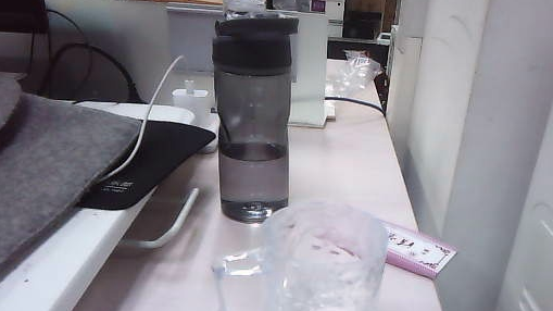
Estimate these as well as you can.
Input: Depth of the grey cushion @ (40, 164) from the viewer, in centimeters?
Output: The camera is 40.5 cm from the grey cushion @ (40, 164).
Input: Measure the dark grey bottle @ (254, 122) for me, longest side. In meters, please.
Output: Around 0.194 m, longest side.
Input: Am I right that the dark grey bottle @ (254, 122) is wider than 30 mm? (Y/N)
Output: Y
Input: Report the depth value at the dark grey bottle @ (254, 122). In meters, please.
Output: 0.456 m, roughly.
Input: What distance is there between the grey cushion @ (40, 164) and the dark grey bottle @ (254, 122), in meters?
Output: It's about 0.179 m.
